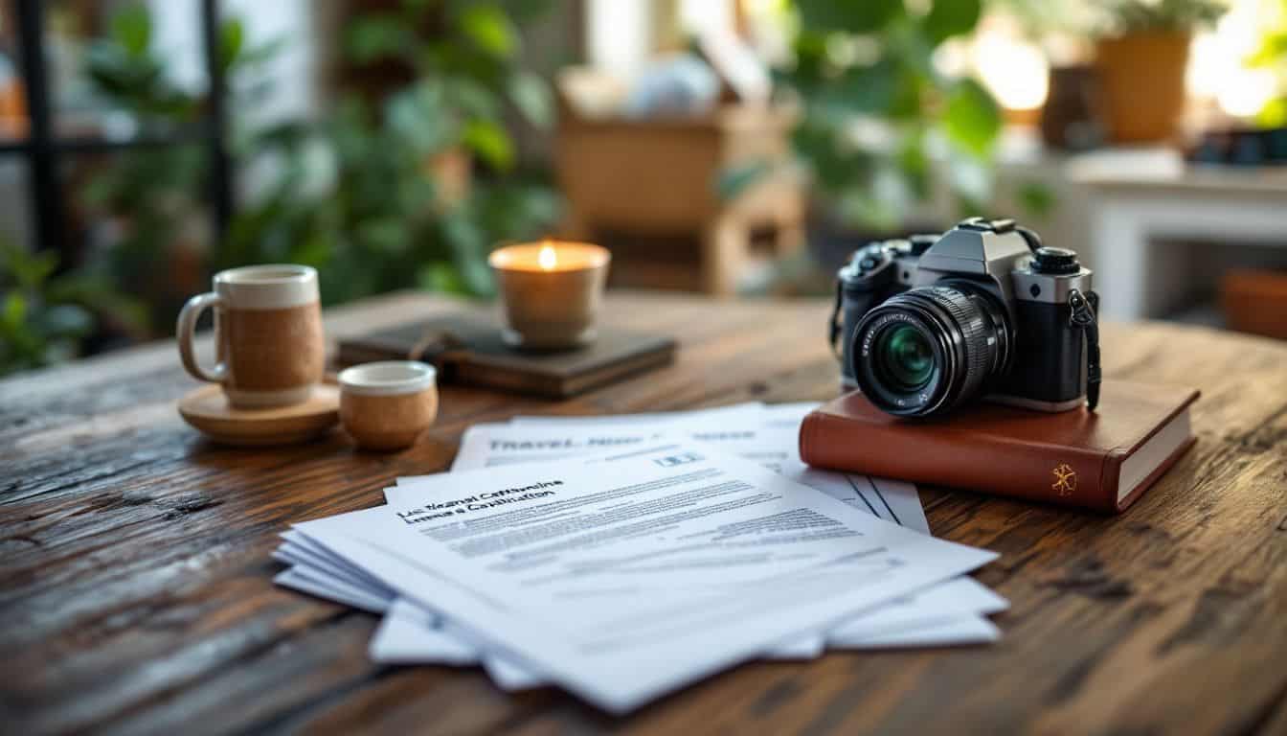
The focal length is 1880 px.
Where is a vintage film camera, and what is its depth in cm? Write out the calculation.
Location: (967, 321)
Opposite edges: (833, 316), (1098, 329)
Size in the image = sqrt((1098 - 833)^2 + (329 - 316)^2) = 265 px
Actual size: about 14.9 cm
Depth = focal length * actual size / size in the image = 1880 * 14.9 / 265 = 105.7 cm
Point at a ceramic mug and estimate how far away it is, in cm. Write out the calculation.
Location: (260, 334)
Opposite edges: (255, 265), (265, 406)
Size in the image = sqrt((265 - 255)^2 + (406 - 265)^2) = 141 px
Actual size: about 8.5 cm
Depth = focal length * actual size / size in the image = 1880 * 8.5 / 141 = 113.3 cm
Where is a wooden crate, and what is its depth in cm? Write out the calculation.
Location: (681, 183)
Opposite edges: (557, 163), (801, 201)
Size in the image = sqrt((801 - 557)^2 + (201 - 163)^2) = 247 px
Actual size: about 36.0 cm
Depth = focal length * actual size / size in the image = 1880 * 36.0 / 247 = 274.0 cm
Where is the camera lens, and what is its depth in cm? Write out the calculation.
Location: (931, 348)
Opposite edges: (855, 378), (1006, 320)
Size in the image = sqrt((1006 - 855)^2 + (378 - 320)^2) = 162 px
Actual size: about 9.0 cm
Depth = focal length * actual size / size in the image = 1880 * 9.0 / 162 = 104.4 cm
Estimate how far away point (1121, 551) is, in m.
0.957
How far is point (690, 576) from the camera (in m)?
0.909
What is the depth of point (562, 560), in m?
0.925
